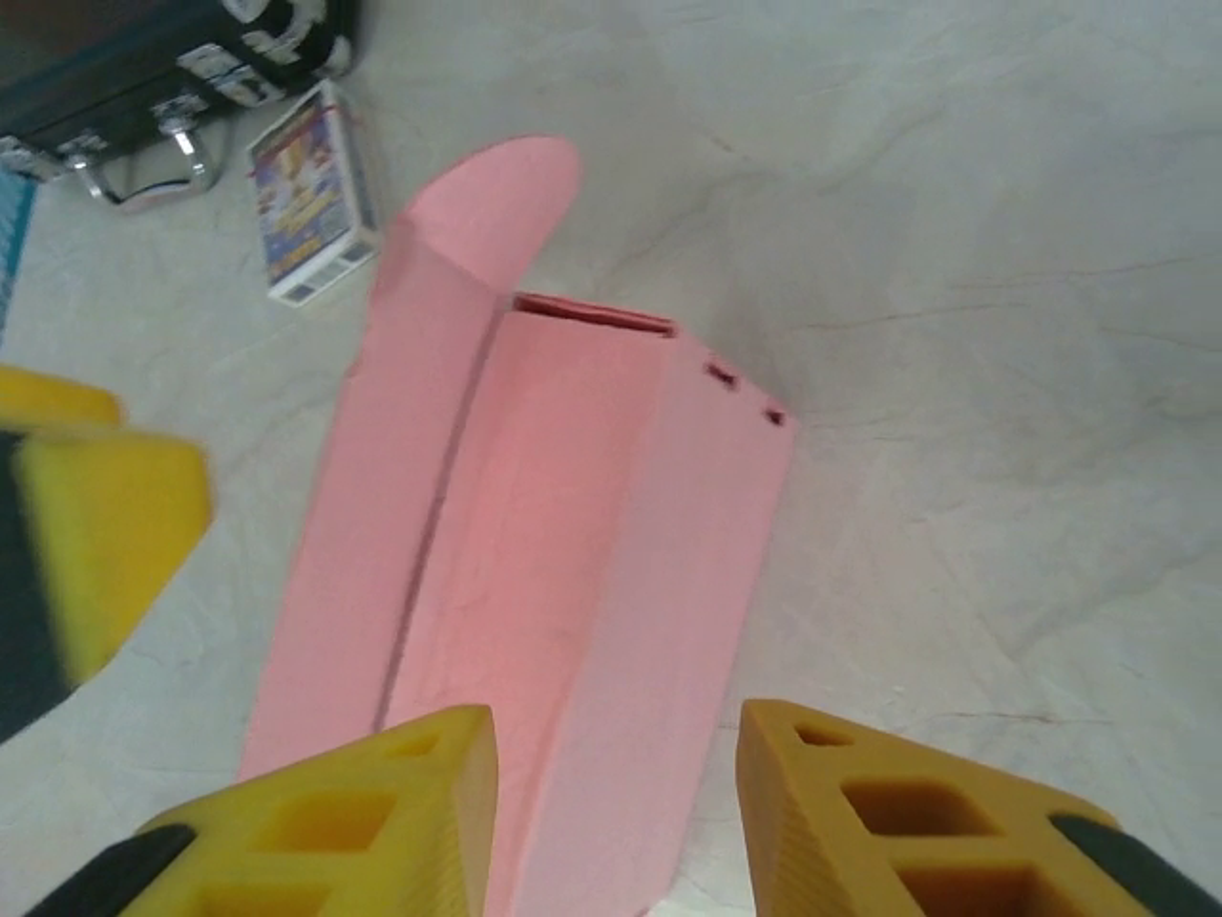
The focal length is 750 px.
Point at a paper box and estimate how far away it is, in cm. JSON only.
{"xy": [556, 575], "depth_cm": 14.6}
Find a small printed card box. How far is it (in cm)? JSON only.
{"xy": [308, 191], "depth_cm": 33.9}
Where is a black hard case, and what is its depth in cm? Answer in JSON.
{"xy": [155, 79], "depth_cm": 36.9}
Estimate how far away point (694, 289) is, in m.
0.26
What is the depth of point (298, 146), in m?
0.35
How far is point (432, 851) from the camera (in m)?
0.07
